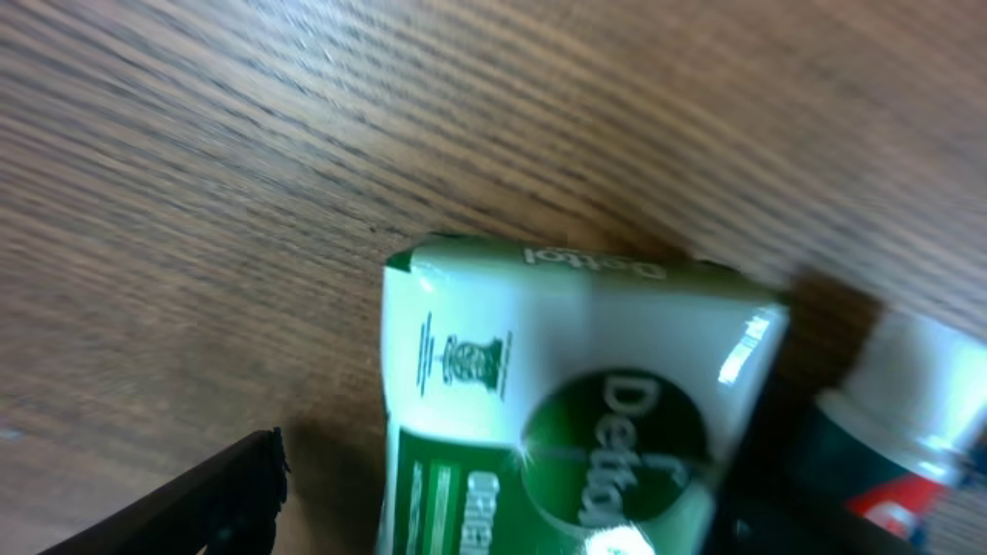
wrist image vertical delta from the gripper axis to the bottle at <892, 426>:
up by 1 centimetre
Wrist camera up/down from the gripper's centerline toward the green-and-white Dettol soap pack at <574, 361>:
up
